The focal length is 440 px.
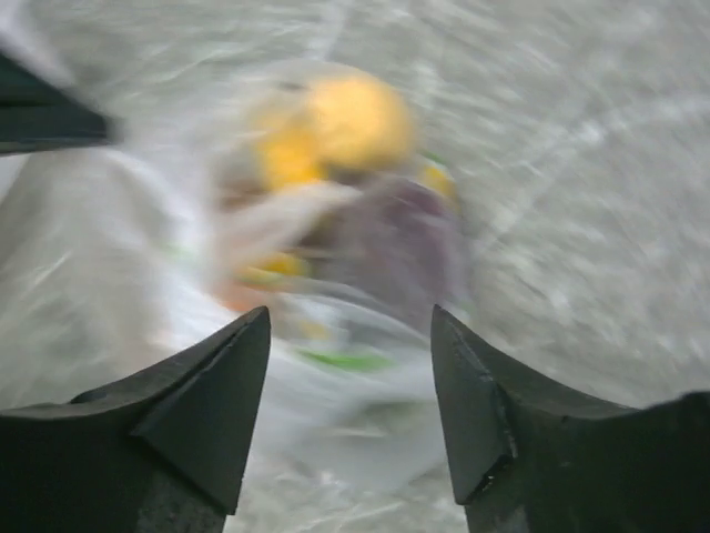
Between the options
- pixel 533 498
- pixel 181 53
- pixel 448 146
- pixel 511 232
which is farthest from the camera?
pixel 181 53

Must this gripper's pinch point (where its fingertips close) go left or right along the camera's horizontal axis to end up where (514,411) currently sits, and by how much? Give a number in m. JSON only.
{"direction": "right", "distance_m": 0.029}

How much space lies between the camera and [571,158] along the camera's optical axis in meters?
0.34

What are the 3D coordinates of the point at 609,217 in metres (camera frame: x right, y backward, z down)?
(0.185, -0.326, -0.036)

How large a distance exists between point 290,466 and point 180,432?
0.27 meters

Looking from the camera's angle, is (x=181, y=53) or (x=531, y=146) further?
(x=181, y=53)

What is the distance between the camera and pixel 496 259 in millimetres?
335

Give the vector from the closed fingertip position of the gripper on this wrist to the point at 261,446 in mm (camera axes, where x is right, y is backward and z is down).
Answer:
(-72, -180, 120)

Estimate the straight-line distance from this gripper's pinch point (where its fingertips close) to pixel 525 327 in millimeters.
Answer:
210

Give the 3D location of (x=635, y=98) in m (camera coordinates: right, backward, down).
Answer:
(0.219, -0.347, -0.134)

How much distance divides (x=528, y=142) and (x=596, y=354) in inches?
6.84

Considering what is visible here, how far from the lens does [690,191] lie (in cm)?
31.9

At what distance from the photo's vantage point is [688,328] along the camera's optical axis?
0.965ft

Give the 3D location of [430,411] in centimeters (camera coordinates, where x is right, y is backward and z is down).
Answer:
(4.8, -31.2, 10.5)

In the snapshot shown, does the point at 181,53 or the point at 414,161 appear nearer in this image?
the point at 414,161

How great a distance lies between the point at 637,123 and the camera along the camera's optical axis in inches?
13.44

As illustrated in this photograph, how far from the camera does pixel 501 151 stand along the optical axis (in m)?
0.36

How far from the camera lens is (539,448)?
2.21 inches

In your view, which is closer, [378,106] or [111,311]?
[378,106]

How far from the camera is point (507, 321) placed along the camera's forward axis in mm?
321

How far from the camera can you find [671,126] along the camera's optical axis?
1.099 ft

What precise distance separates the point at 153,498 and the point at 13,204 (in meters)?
0.53

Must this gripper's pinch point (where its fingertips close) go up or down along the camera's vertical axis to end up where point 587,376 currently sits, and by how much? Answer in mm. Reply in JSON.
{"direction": "down", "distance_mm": 59}

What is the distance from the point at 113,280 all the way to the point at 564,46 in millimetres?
458

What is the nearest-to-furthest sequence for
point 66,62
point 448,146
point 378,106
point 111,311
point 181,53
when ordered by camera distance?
point 378,106 < point 448,146 < point 111,311 < point 181,53 < point 66,62

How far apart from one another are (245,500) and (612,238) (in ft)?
1.10

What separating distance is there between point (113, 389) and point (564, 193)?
0.34 meters
